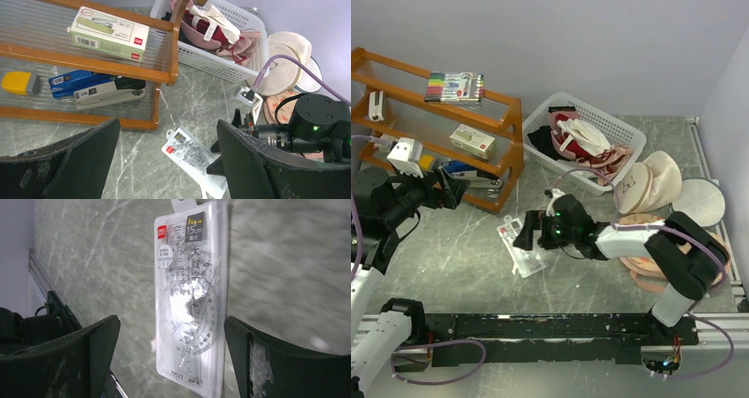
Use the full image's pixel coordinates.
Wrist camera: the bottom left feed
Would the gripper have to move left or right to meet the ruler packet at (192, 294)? Right
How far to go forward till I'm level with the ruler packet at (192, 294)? 3.2 centimetres
